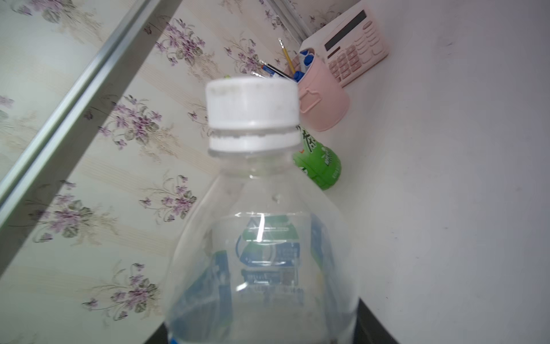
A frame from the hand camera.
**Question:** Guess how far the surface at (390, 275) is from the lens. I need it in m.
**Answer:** Close to 0.210m.

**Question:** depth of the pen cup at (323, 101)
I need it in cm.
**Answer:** Approximately 34.2cm.

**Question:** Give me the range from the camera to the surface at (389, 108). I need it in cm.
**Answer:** It's 30.2cm away.

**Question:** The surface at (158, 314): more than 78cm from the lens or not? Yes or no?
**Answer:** No

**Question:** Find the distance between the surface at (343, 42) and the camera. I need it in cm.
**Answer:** 43.6cm.

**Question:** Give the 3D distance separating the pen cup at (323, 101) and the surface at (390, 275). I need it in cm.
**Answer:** The distance is about 26.0cm.

